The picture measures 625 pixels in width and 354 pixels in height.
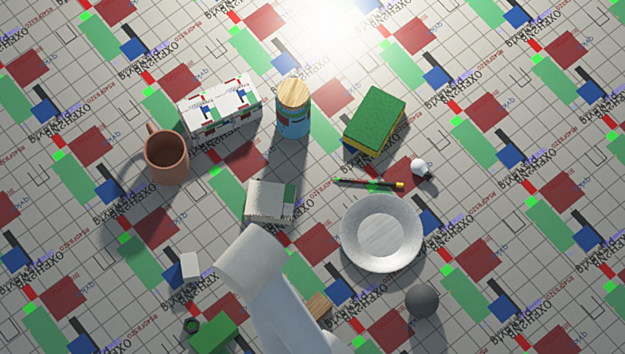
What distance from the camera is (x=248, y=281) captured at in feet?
4.71

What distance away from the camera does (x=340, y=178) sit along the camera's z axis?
2130 millimetres

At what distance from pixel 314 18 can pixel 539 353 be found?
0.75 m

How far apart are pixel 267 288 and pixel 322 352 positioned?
13.5cm

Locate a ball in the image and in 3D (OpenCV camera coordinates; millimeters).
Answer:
[421, 301], at (184, 208, 2000)

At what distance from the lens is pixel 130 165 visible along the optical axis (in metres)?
2.14

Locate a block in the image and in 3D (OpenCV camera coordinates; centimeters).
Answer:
[214,335], at (-16.4, 26.4, 199.1)

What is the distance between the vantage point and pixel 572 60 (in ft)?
7.29

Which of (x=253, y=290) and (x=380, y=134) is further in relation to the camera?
(x=380, y=134)

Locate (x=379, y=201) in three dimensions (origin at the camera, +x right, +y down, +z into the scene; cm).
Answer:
(11.8, 4.4, 210.9)

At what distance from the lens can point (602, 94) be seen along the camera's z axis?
86.60 inches

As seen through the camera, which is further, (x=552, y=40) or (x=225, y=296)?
(x=552, y=40)

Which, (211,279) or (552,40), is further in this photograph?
(552,40)

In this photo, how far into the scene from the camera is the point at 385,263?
6.795 feet

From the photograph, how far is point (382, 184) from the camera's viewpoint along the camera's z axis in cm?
212.7

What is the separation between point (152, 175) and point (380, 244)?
0.42 m

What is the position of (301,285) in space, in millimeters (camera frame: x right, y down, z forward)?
(-20, 188, 2068)

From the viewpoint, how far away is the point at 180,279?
2.07m

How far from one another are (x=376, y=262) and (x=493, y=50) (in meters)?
0.47
